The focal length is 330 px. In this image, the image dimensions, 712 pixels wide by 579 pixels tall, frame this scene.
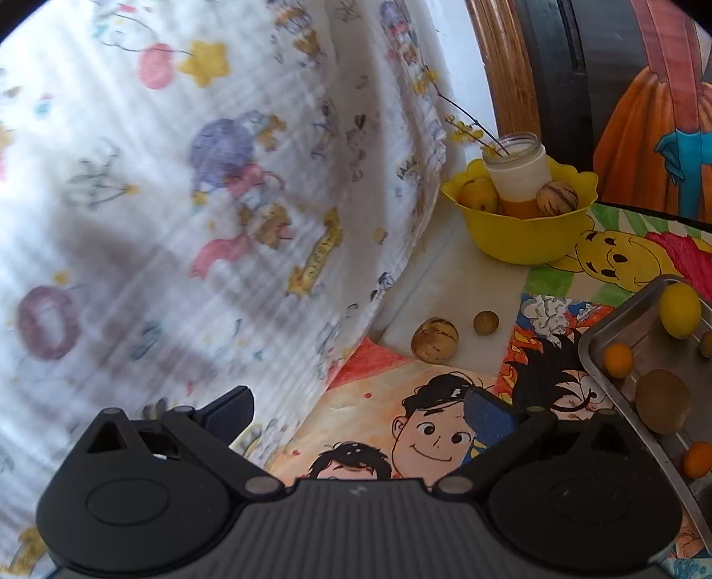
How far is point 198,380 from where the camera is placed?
0.559 ft

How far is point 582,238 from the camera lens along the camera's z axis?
41.3 cm

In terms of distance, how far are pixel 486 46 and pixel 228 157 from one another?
46.7cm

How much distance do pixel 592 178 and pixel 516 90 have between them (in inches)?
7.27

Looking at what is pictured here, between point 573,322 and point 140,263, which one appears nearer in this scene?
point 140,263

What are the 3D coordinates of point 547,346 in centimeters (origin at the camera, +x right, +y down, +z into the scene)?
(20.0, 4.0, 31.0)

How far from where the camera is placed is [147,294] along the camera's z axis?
0.451 ft

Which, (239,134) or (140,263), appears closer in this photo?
(140,263)

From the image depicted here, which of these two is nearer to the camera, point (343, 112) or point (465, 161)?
point (343, 112)

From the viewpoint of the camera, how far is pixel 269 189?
0.595 feet

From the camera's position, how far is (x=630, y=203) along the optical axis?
559 mm

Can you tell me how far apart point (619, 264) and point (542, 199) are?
17.2cm

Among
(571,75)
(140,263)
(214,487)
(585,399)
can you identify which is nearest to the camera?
(214,487)

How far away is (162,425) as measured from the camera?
81 millimetres

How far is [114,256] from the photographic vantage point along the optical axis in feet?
0.39

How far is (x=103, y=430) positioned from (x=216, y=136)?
0.484ft

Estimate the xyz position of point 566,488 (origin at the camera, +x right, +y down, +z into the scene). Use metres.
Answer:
(0.043, 0.037, 0.051)

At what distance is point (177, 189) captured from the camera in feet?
0.45

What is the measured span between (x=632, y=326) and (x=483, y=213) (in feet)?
0.73

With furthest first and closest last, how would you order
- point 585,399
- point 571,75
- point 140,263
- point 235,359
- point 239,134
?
point 571,75 → point 585,399 → point 235,359 → point 239,134 → point 140,263

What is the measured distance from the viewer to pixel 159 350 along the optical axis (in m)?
0.15

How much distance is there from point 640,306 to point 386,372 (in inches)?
12.37

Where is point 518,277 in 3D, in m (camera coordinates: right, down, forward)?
(0.209, -0.041, 0.397)
